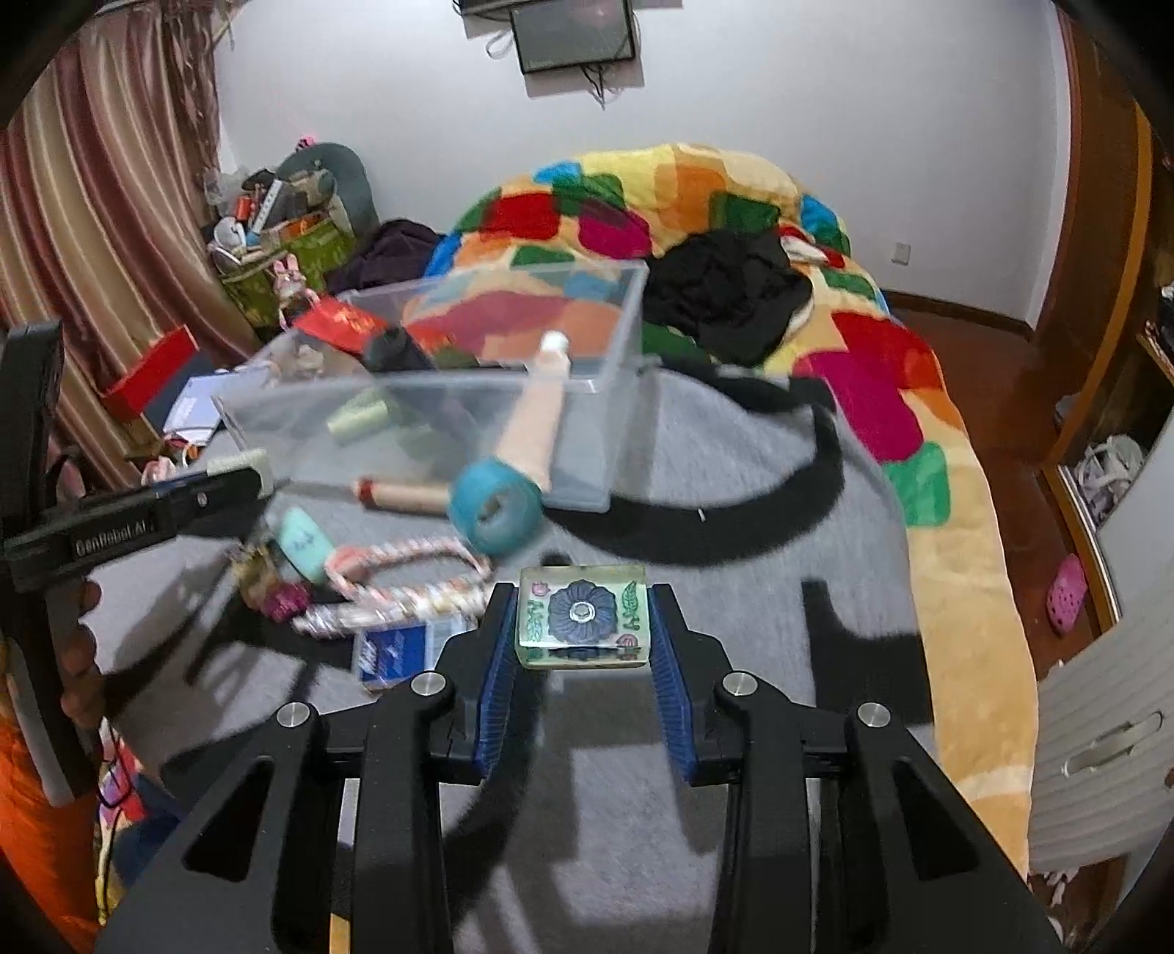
width of the blue flower at <580, 614>?
0.7 inches
If I'm looking through this camera, how far away is the patchwork quilt at <596, 203>?
29.0 inches
Which of the teal tape roll at <495, 508> or the blue flower at <580, 614> is the shorter distance from the camera?
The blue flower
